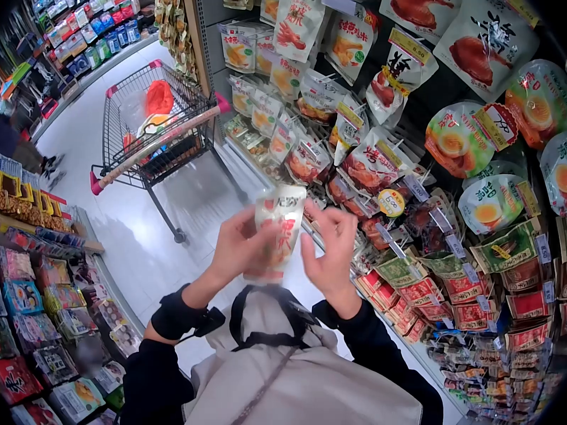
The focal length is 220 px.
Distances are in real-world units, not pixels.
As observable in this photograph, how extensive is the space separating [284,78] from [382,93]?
0.454 metres

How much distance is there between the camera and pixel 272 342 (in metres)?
0.374

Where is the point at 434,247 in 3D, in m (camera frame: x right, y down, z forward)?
(0.550, 0.124, 0.647)

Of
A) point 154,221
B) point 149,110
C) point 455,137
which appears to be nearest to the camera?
point 455,137

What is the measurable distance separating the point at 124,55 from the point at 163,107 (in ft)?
4.394

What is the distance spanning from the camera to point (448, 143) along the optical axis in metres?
0.403

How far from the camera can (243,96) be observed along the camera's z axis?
1.024 m

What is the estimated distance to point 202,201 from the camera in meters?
1.380

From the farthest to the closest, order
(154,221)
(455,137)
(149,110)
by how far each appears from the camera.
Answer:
1. (154,221)
2. (149,110)
3. (455,137)

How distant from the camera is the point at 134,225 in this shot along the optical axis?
1.288 metres

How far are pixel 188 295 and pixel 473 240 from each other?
81.0cm

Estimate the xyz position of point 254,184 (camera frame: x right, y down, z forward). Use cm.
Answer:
(-19.3, -19.2, 146.6)

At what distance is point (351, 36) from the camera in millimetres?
419

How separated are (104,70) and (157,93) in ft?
4.223

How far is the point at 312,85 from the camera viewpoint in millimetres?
607

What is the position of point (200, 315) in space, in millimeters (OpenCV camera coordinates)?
(-136, 170, 313)

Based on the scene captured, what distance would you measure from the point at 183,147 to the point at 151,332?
754mm

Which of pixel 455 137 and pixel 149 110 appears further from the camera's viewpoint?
pixel 149 110

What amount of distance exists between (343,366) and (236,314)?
0.277 m

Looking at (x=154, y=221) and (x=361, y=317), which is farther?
(x=154, y=221)

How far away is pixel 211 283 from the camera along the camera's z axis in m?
0.273

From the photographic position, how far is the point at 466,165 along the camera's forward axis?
1.299ft
